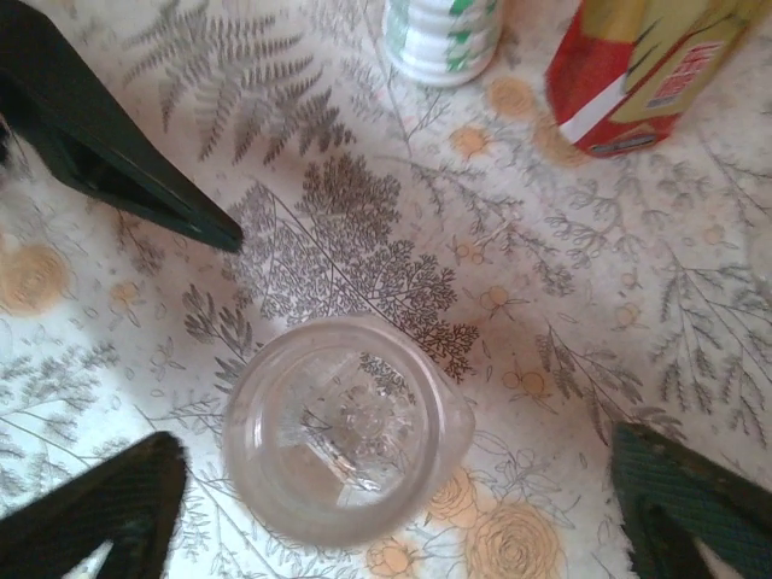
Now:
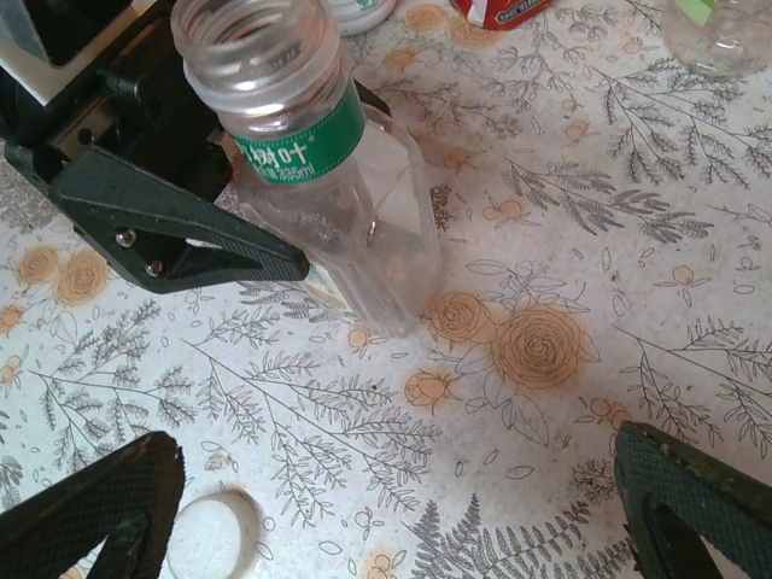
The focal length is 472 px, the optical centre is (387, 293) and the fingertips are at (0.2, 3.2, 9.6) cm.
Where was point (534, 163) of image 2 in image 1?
[573, 338]
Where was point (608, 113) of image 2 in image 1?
[664, 308]
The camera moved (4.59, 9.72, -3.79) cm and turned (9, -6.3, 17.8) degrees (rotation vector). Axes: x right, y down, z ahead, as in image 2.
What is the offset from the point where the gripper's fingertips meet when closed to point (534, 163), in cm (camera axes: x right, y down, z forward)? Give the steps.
Match in image 1: (573, 338)
Lens distortion: small
With the camera's turn undone = (573, 338) rotated by (-9, 6.3, -17.8) degrees = (657, 345)
Disparity in y = 345 - 163 = 182 px
Pixels from centre = 345 - 293 = 52 px
Depth = (focal length * move down - pixels from centre * move ahead) / disparity = (472 * 9.72 - 52 * (-3.79)) / 182 = (4587.84 - (-197.08)) / 182 = 4784.92 / 182 = 26.3 cm
Right of the camera = (x - centre x) * depth / focal length = (534 - 387) * 26.3 / 472 = 8.2 cm
Down from the camera = (y - centre y) * depth / focal length = (163 - 293) * 26.3 / 472 = -7.2 cm
From the fingertips = (right, down, depth) - fingertips = (8.2, -7.2, 26.3) - (0.2, 3.2, 9.6) = (8.0, -10.4, 16.7) cm
If I closed now, would that point be between the fingertips? no
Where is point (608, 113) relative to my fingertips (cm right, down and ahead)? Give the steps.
Match in image 1: (664, 308)
Lens distortion: small
With the camera's turn undone = (664, 308) rotated by (-9, 6.3, -17.8) degrees = (741, 284)
Disparity in y = 284 - 113 = 171 px
Pixels from centre = 284 - 293 = -9 px
Depth = (focal length * move down - pixels from centre * move ahead) / disparity = (472 * 9.72 - (-9) * (-3.79)) / 171 = (4587.84 - 34.11) / 171 = 4553.73 / 171 = 26.6 cm
Right of the camera: about 12.6 cm
Down from the camera: about -10.3 cm
From the fingertips = (right, down, depth) - fingertips = (12.6, -10.3, 26.6) - (0.2, 3.2, 9.6) = (12.4, -13.5, 17.0) cm
If I closed now, would that point be between the fingertips? no
